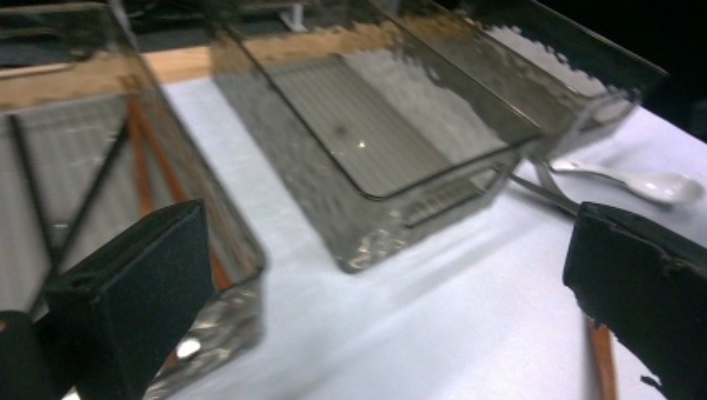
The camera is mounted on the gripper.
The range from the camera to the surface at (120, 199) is 242 millimeters.
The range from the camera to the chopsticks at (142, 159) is 261 millimeters.
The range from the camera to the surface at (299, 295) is 222 millimeters.
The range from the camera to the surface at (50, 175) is 245 millimeters.
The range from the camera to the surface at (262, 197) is 268 millimeters.
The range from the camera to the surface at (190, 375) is 171 millimeters.
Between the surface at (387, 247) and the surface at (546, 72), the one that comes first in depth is the surface at (387, 247).
